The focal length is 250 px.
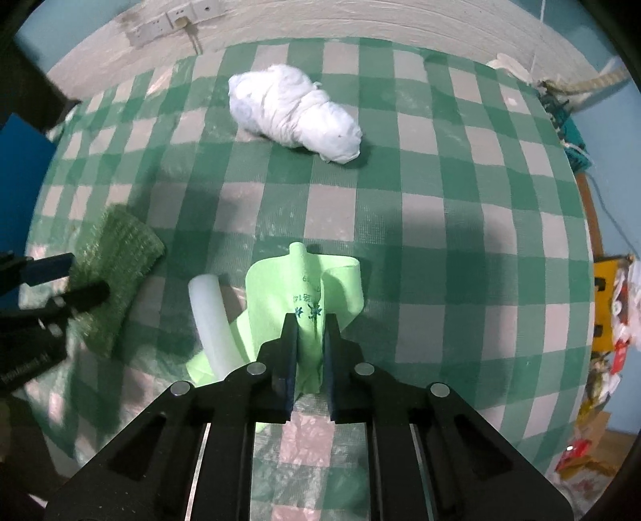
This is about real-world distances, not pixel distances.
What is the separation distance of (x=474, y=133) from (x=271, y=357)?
0.21 meters

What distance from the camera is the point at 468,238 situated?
13.8cm

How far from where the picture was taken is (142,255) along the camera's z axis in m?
0.14

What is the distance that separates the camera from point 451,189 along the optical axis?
145mm

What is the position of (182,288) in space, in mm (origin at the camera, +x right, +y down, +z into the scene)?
(-83, 19, 145)

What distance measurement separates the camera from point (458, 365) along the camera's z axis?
4.81 inches

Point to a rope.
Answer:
(587, 85)

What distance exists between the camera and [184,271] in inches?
5.82

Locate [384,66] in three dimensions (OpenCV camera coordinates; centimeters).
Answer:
(6.2, -16.1, 15.3)

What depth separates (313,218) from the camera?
0.15 metres

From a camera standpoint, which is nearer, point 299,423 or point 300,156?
point 299,423

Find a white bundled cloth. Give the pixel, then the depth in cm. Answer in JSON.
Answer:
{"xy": [296, 112], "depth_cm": 12.4}

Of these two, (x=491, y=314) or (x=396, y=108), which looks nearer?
(x=491, y=314)

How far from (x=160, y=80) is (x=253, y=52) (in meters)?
0.10

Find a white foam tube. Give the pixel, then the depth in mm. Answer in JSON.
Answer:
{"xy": [210, 320], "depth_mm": 127}

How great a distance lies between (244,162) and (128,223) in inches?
3.88

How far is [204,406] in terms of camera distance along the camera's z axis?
0.06 metres

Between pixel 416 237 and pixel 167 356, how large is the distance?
0.18 m

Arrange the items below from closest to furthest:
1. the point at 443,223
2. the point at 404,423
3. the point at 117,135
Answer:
the point at 404,423 < the point at 443,223 < the point at 117,135

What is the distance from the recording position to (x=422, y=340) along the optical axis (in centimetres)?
12.9
